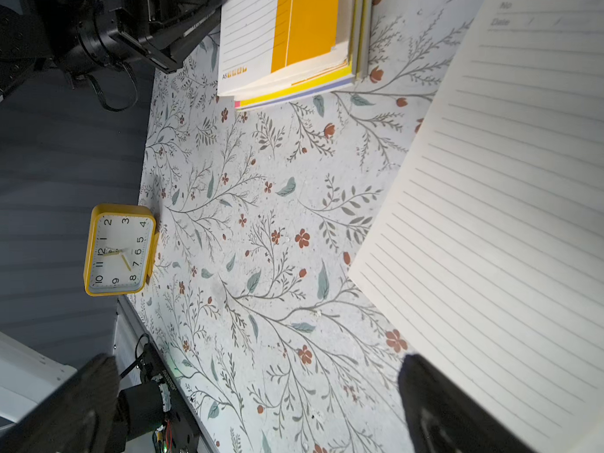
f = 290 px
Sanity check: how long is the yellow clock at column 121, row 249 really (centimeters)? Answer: approximately 15.5 cm
